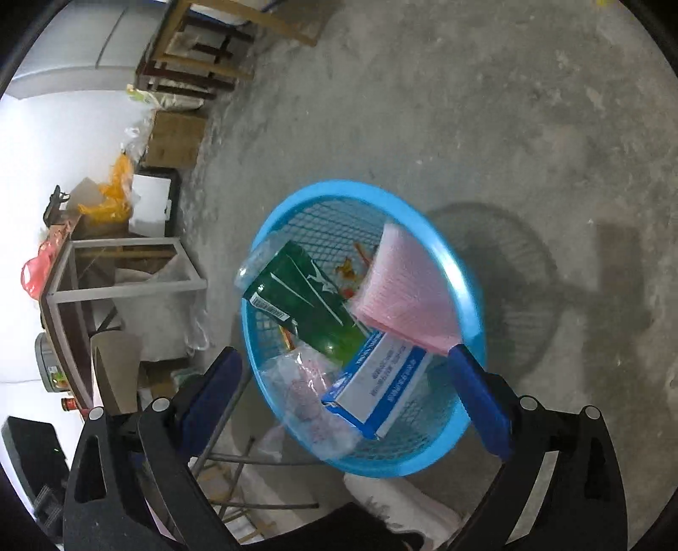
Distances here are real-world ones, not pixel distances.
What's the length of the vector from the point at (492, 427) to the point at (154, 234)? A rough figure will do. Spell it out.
One thousand eight hundred sixty millimetres.

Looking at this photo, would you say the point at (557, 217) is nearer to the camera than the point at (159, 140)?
Yes.

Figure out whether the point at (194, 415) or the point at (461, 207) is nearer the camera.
The point at (194, 415).

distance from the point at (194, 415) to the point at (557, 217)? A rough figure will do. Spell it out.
Four hundred twenty-four millimetres.

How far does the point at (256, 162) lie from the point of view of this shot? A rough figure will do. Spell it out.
Eight hundred fifteen millimetres.

